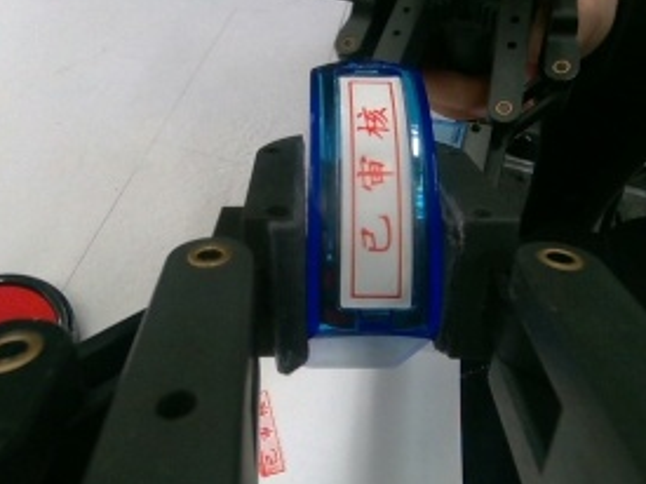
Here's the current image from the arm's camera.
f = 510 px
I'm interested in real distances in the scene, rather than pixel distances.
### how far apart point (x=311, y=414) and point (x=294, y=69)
0.273 m

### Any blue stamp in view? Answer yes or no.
Yes

